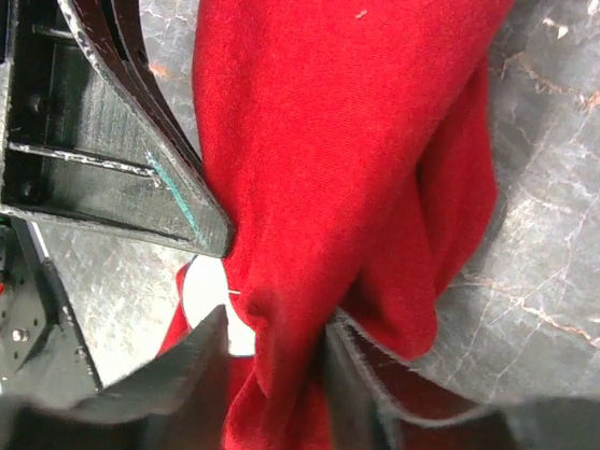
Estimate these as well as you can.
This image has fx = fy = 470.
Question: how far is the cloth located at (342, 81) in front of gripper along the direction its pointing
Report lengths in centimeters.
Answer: 4 centimeters

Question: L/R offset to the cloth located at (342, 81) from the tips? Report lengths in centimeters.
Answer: Right: 2 centimeters

